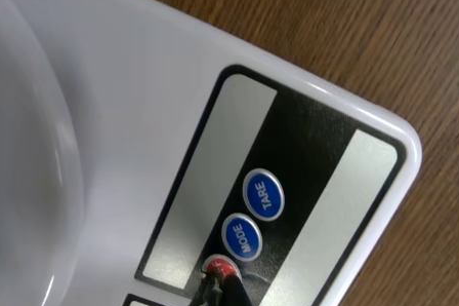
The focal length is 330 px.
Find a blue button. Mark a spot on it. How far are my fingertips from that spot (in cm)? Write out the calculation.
Where the fingertips would meet: pixel (224, 293), depth ≈ 9.5 cm
Blue button: pixel (262, 188), depth ≈ 9.3 cm
Ahead = object depth - fingertip depth = 9.3 - 9.5 = -0.2 cm
Right of the fingertips ≈ 1.1 cm
Down from the fingertips ≈ -3.0 cm
Straight-line distance = √(ahead² + right² + down²) = √((-0.2)² + 1.1² + (-3.0)²) = 3.2 cm
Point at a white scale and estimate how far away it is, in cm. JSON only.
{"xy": [197, 111], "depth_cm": 8.7}
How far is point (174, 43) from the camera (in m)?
0.08
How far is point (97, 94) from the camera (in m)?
0.09
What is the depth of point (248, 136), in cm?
8.9
